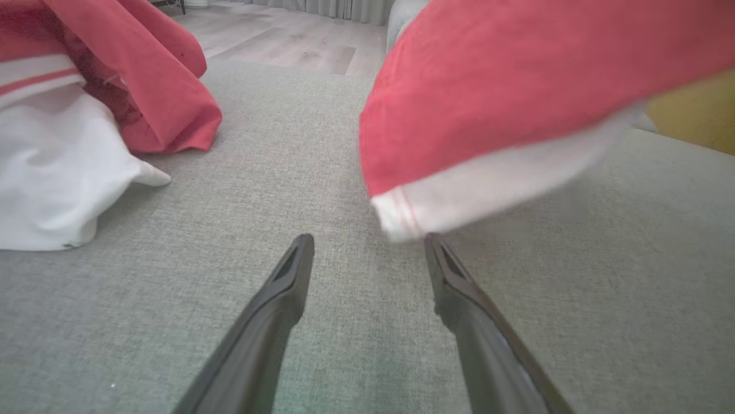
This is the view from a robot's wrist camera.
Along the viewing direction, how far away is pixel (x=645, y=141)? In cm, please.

approximately 32.4 cm

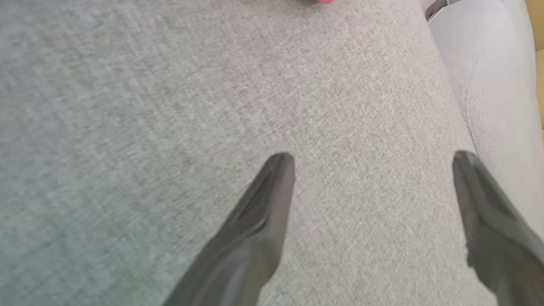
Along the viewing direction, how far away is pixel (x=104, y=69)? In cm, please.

approximately 11.7 cm

